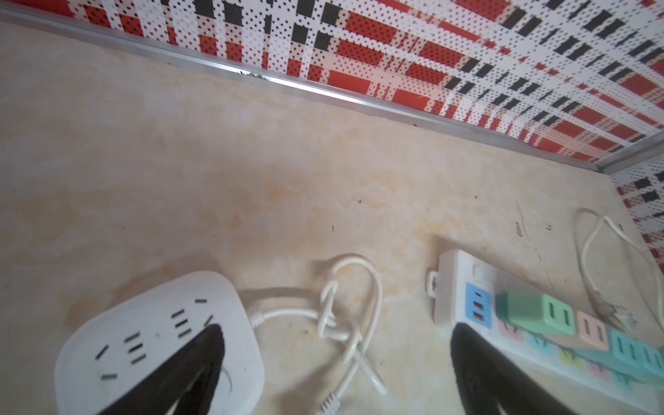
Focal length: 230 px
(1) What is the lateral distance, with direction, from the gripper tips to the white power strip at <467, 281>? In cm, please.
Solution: 13.7 centimetres to the right.
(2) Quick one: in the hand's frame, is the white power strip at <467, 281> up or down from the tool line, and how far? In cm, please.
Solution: 8.9 centimetres down.
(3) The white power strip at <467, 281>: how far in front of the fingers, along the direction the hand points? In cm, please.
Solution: 12.2 centimetres.
